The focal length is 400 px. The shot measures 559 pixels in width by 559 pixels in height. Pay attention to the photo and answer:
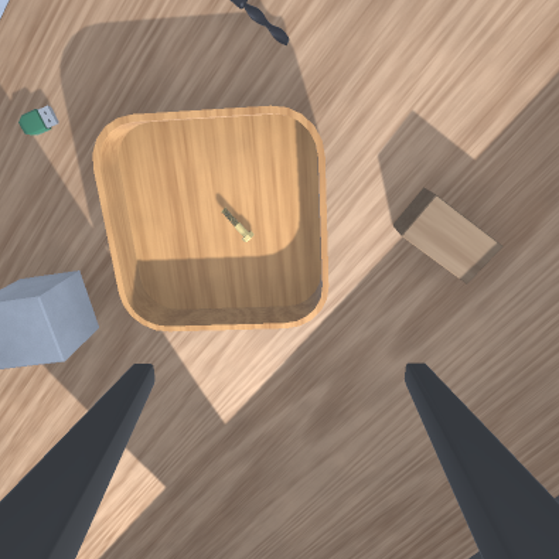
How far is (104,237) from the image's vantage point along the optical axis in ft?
1.122

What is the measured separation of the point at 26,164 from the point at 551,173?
41.9cm

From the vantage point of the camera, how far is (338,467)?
0.421 m

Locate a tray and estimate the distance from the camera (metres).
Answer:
(188, 228), 0.331 metres

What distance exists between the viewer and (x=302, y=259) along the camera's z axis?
334 millimetres

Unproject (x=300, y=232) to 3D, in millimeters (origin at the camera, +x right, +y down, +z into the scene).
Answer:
(18, -40, 325)

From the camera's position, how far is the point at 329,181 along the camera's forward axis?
311mm

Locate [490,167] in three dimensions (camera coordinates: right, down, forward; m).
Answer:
(0.164, -0.088, 0.298)

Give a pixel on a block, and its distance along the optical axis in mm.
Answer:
(446, 235), 287 mm

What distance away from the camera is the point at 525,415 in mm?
381

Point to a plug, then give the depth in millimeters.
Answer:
(38,120), 299 millimeters

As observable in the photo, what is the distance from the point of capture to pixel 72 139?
1.024ft

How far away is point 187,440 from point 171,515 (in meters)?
0.108

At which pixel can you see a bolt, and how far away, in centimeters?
(238, 225), 31.9 centimeters

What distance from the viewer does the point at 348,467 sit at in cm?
42.0

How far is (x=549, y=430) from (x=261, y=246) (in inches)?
12.95

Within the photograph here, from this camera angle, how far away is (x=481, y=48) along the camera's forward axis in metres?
0.267
